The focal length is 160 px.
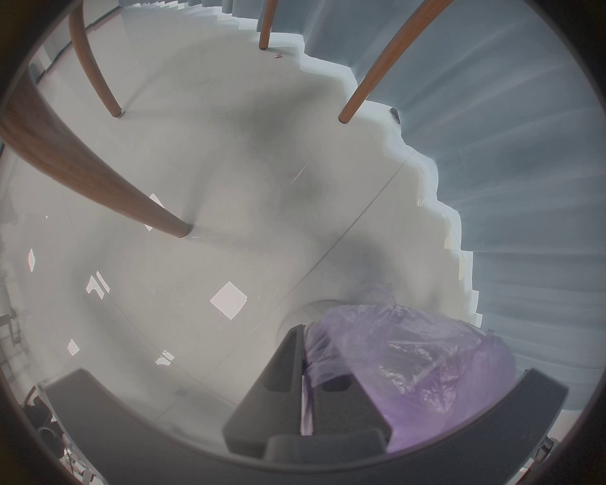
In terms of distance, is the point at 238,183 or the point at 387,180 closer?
the point at 238,183

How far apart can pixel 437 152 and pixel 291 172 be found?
0.429 meters

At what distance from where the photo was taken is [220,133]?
0.268 meters

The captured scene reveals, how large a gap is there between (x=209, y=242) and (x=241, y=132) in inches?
8.98

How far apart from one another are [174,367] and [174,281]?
0.598 ft

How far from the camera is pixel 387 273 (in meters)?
0.368

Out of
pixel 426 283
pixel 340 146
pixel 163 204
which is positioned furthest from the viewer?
pixel 426 283

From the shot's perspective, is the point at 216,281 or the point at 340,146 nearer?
the point at 216,281

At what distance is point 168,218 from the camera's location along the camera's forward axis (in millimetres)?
173

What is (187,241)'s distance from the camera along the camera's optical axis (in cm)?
25.1

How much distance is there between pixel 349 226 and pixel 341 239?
0.036 m

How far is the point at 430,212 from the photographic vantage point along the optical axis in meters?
0.432

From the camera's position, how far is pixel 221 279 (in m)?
0.267

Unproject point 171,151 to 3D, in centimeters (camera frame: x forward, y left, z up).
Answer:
(24.0, 25.6, 18.1)

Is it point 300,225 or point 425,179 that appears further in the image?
point 425,179

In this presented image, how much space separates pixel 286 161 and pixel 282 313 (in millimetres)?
300

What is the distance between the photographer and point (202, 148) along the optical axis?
259 millimetres

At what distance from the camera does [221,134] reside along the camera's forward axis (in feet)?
0.884

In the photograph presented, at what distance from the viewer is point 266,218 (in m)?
0.293

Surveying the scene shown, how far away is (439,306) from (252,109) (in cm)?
79.5

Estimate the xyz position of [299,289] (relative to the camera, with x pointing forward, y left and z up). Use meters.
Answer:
(0.307, 0.006, -0.088)

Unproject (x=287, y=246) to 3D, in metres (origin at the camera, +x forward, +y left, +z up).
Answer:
(0.303, 0.028, -0.006)

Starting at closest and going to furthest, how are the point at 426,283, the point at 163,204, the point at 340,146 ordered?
1. the point at 163,204
2. the point at 340,146
3. the point at 426,283
